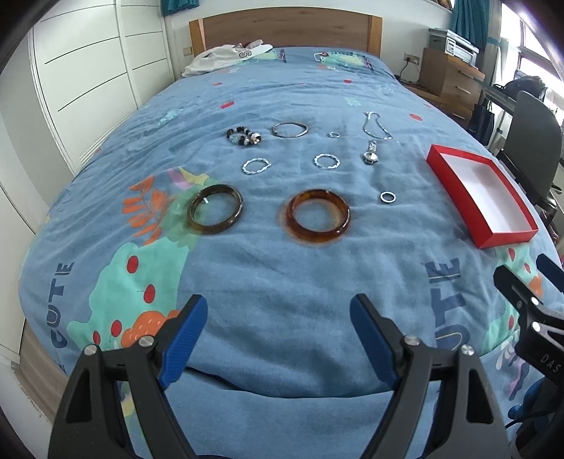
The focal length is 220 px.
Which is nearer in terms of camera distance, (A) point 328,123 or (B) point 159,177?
(B) point 159,177

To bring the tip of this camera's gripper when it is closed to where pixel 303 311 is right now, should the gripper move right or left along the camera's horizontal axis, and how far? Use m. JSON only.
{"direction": "right", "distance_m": 0.022}

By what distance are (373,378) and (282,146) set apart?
1.149 ft

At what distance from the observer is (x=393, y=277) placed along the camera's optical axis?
20.0cm

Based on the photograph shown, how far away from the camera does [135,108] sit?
1048mm

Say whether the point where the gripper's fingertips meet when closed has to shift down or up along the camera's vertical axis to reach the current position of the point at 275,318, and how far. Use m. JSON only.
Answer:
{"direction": "down", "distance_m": 0.037}

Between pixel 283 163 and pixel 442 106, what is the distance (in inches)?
73.60

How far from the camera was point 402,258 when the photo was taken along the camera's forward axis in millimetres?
211

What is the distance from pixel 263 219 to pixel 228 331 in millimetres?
133

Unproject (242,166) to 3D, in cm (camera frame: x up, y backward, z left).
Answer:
(10.8, -31.5, 5.5)

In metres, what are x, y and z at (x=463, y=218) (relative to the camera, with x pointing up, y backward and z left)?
(0.029, -0.237, -0.279)

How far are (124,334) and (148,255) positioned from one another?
0.103 m

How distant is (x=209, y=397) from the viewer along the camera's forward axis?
0.140 m

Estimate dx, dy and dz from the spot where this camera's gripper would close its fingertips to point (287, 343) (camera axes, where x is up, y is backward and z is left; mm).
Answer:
(-56, -40, -7)

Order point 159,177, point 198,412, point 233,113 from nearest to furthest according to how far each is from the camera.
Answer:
1. point 198,412
2. point 159,177
3. point 233,113

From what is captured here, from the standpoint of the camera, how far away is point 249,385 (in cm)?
15.5

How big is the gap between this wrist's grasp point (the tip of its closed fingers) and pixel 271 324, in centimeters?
6.5

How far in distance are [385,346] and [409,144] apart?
42.7 cm

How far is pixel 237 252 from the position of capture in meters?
0.228

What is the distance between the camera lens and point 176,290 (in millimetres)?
204

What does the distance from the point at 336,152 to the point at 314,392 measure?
0.334 meters

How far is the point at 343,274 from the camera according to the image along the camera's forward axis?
8.12 inches

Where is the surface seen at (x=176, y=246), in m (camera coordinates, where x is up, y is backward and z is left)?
(-0.011, -0.239, 0.122)

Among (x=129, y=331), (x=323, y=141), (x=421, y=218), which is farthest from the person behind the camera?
(x=323, y=141)

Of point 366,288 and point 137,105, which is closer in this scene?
point 366,288

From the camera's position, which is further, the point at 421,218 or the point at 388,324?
the point at 421,218

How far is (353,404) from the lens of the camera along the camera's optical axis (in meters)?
0.132
